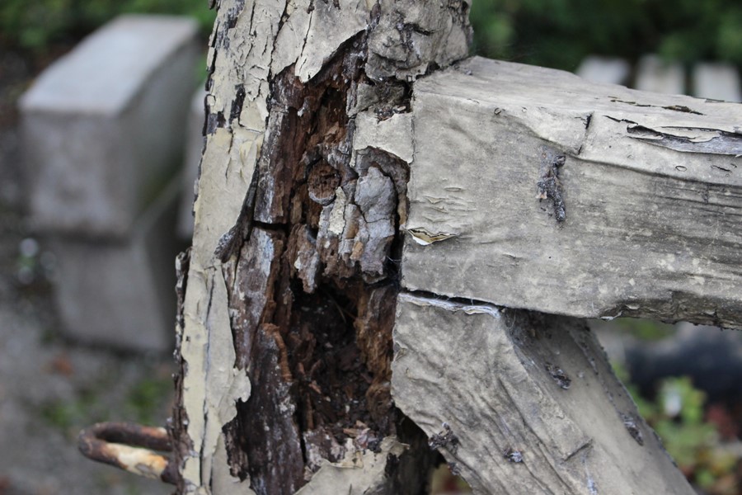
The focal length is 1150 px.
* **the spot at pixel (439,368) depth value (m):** 0.457
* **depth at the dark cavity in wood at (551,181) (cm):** 42.0
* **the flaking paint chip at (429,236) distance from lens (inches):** 17.4
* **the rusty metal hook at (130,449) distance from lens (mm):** 539
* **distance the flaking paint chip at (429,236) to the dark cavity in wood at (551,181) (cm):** 5.2
